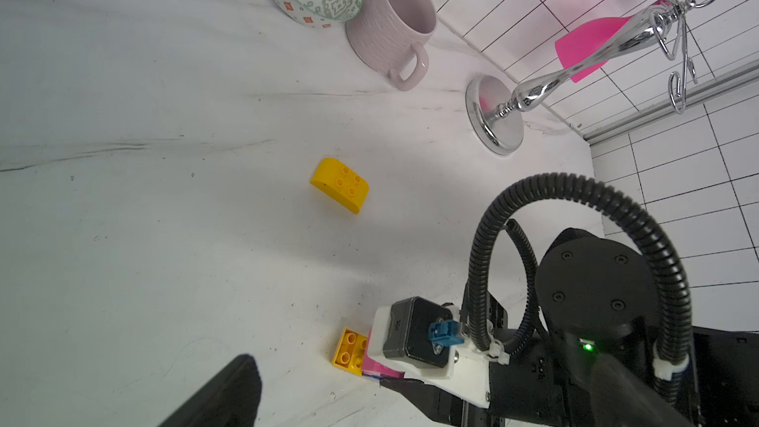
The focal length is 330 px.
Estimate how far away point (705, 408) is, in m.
0.178
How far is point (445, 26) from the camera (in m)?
0.621
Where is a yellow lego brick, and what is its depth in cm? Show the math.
Location: (335, 178)
Edge pixels: (317, 167), (365, 199)
Span in pixels = sqrt((365 - 317)^2 + (199 - 167)^2) = 58 px
True span: about 6.1 cm
Distance from the camera = focal length * true span / span in pixels = 330 * 6.1 / 58 = 34.7 cm
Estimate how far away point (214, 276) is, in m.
0.277
